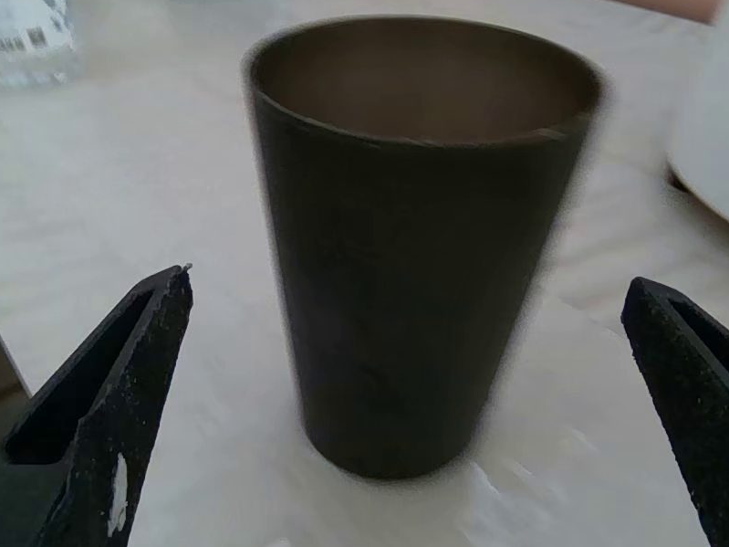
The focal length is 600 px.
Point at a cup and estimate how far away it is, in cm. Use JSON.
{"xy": [407, 248], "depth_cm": 13.1}
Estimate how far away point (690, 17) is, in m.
0.61
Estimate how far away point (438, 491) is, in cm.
18.9
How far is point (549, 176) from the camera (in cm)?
12.5
